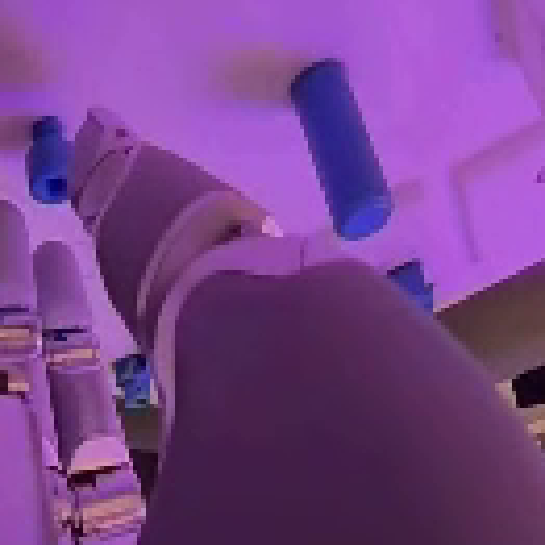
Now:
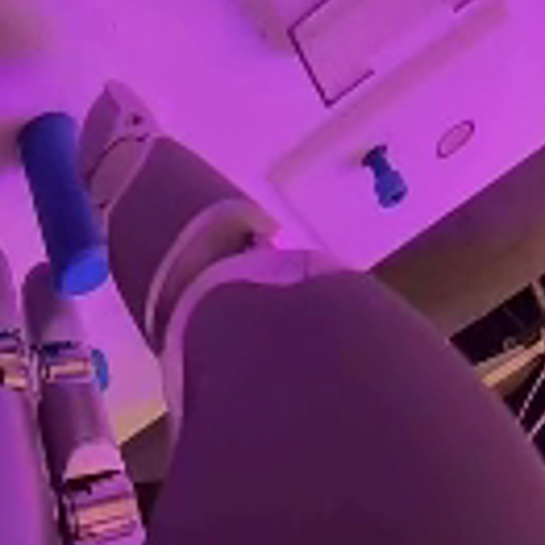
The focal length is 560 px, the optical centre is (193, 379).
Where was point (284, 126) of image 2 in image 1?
[485, 128]
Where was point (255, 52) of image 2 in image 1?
[488, 52]
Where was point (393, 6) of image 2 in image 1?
out of view
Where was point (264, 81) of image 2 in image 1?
[485, 82]
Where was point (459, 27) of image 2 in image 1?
out of view
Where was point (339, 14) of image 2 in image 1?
out of view
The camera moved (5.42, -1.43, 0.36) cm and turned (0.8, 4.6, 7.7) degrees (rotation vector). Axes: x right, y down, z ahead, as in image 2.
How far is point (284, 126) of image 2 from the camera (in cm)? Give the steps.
In image 1: (485, 128)
Lens distortion: too large to triangulate
Estimated depth: about 20.2 cm
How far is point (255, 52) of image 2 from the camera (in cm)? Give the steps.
In image 1: (488, 52)
Lens distortion: too large to triangulate
Estimated depth: about 16.6 cm
